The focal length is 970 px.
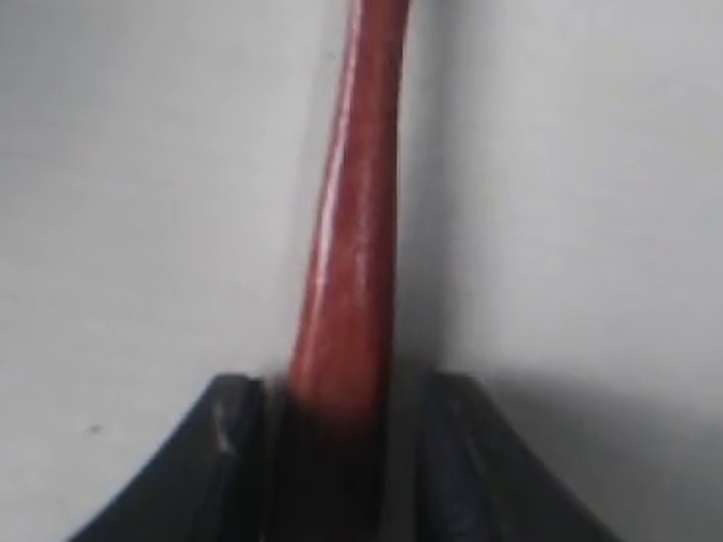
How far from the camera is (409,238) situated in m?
0.13

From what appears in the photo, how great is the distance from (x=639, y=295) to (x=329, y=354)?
0.154 feet

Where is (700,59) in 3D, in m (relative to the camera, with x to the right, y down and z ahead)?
(0.047, -0.029, 0.133)

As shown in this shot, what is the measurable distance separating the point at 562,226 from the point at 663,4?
0.110ft

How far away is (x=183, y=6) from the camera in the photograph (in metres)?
0.12

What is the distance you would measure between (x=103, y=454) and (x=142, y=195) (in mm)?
34

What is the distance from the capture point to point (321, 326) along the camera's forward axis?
4.64 inches

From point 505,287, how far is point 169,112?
0.05m

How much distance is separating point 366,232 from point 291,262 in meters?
0.02

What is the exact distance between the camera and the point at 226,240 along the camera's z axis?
0.13m

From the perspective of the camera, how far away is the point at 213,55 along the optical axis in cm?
12.4

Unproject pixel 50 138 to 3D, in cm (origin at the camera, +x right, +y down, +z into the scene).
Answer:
(-4.0, -1.7, 12.3)

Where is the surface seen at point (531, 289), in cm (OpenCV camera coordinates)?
(2.3, 0.2, 13.4)

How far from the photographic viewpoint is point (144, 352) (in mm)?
128

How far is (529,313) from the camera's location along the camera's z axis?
0.13m

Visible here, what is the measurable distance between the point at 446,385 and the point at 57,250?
5.3 centimetres

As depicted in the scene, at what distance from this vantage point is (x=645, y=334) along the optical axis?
13.7 centimetres

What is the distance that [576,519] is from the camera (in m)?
0.09
